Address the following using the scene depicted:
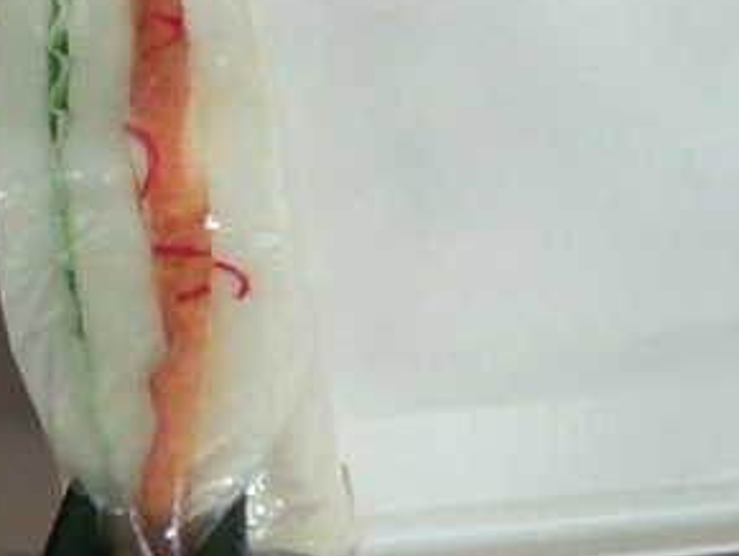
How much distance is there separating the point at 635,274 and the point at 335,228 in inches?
3.89

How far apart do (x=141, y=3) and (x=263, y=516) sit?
79 mm

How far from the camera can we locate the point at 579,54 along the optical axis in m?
0.295

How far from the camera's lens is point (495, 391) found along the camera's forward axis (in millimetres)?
331

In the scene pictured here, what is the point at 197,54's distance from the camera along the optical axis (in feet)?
0.478

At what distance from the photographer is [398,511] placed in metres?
0.340

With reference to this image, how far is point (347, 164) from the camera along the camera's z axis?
0.296 m

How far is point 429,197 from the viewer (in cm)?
30.4

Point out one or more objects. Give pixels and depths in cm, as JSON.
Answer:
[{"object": "sandwich", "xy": [146, 202], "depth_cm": 14.0}]

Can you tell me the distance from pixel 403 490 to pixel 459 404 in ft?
0.116

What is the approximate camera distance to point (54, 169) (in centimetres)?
14.1

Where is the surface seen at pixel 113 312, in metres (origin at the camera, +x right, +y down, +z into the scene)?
(-0.036, 0.005, 0.137)

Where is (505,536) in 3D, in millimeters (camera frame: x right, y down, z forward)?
(45, 86, 350)

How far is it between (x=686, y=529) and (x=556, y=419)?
0.214 feet

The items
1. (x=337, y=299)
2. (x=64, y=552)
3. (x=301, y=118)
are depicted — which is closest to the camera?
(x=64, y=552)

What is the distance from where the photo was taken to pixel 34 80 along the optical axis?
5.75 inches

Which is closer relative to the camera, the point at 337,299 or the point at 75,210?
the point at 75,210

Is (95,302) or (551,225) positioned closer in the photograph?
(95,302)
